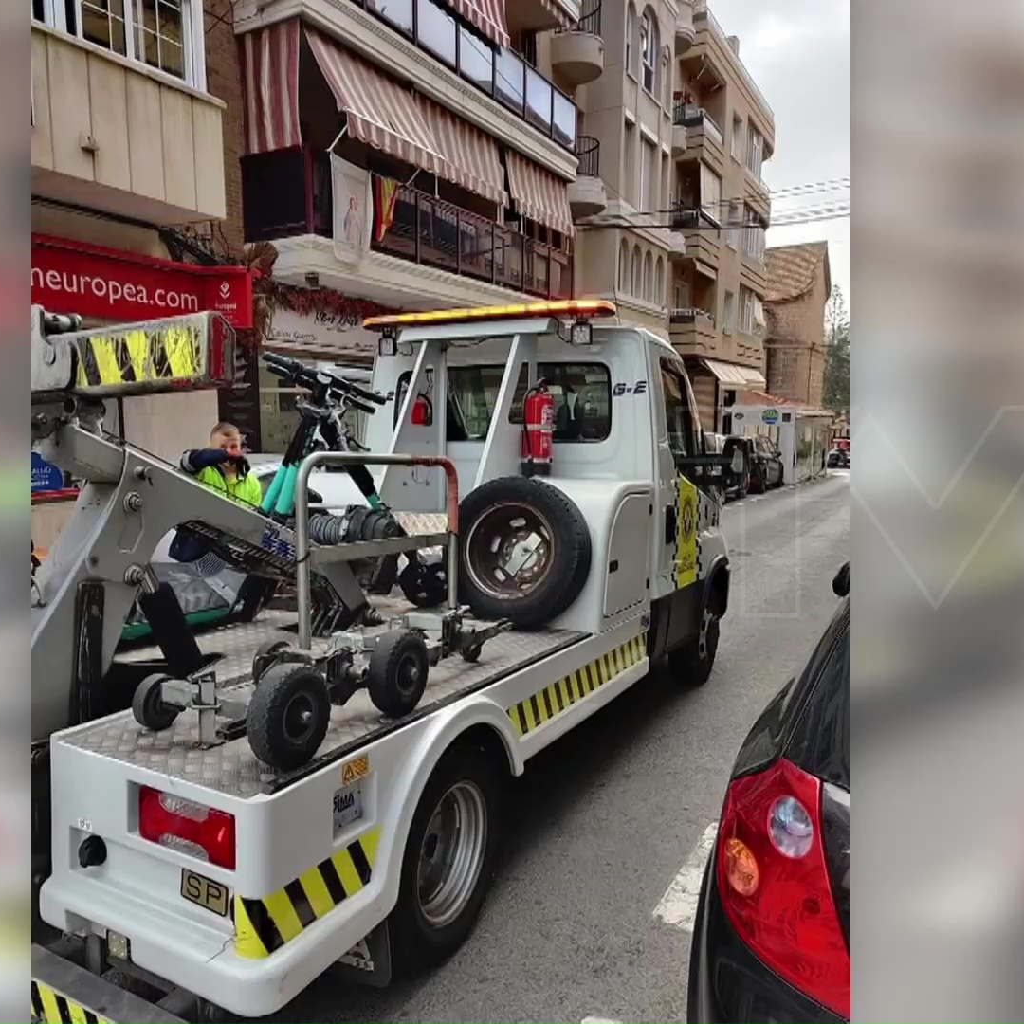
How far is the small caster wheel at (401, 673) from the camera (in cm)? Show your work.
Edge pixels: (398, 629), (398, 718)
Physical span ≈ 29.6 cm
Span in pixels = 718 − 629 = 89 px
Focal length ≈ 930 px
Distance from the camera = focal length × physical span / span in pixels = 930 × 29.6 / 89 = 309.3 cm
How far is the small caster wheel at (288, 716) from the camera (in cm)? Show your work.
Edge pixels: (288, 662), (288, 771)
Physical span ≈ 30.2 cm
Span in pixels = 771 − 662 = 109 px
Distance from the camera = focal length × physical span / span in pixels = 930 × 30.2 / 109 = 257.7 cm
